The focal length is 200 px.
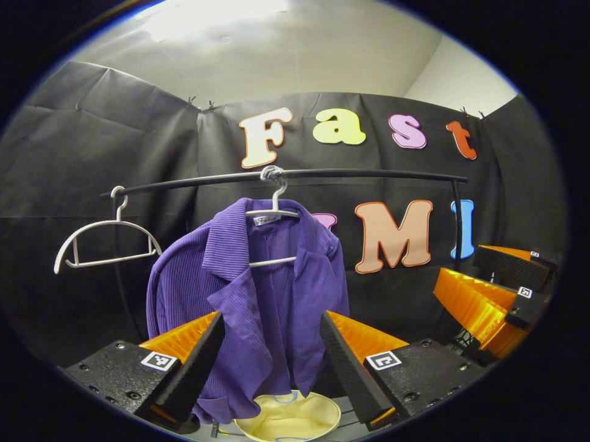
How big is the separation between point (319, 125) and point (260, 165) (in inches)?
13.04

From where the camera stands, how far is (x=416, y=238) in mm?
639

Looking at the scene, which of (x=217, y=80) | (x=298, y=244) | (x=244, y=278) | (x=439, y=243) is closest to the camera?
(x=244, y=278)

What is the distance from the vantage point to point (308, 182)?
2.393 ft

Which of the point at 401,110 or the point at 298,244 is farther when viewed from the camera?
the point at 401,110

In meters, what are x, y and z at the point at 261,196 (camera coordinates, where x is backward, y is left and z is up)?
(-0.769, 0.132, 0.110)

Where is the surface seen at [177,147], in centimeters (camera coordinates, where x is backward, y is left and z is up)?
(-74.1, 53.7, 40.1)

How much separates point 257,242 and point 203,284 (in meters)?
0.132

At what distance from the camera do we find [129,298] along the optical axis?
0.446 meters

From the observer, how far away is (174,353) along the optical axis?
0.065m

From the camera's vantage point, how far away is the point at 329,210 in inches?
27.84

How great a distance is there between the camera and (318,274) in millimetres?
354

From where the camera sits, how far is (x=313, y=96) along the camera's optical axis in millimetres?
800

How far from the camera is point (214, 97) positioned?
95.1 centimetres

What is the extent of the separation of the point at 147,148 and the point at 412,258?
3.752 feet

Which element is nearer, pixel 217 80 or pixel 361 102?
pixel 361 102

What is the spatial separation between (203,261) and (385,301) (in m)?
0.739

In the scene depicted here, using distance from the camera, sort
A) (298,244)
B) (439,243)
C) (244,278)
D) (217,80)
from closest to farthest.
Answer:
1. (244,278)
2. (298,244)
3. (439,243)
4. (217,80)

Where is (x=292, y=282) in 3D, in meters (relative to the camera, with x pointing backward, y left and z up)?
(-0.350, 0.002, -0.129)

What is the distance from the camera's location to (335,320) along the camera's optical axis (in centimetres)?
12.3

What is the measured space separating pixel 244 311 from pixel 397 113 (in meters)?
1.019

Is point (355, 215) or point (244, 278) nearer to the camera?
point (244, 278)

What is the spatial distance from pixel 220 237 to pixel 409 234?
2.169ft
